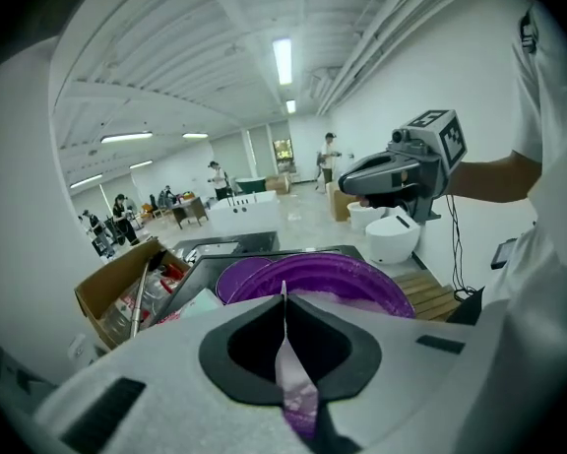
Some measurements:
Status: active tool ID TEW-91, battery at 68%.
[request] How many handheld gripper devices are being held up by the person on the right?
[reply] The person on the right is holding up one gripper device.
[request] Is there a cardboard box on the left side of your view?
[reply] Yes, there is an open cardboard box on the left.
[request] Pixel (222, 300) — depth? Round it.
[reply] 0.32 meters
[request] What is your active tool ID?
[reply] TEW-91
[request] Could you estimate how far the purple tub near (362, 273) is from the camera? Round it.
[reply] 0.15 meters
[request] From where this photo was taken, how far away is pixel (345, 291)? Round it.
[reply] 0.17 meters
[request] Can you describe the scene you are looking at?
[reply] Your black gripper fingers are in front of a purple container, with an open cardboard box of assorted items to the left. On the right, a person in a light top holds a grey device with a black-and-white marker on it. Behind them is a large white room with ceiling lights, desks and several people standing in the distance.
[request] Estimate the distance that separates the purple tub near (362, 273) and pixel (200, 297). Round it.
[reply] 0.28 meters
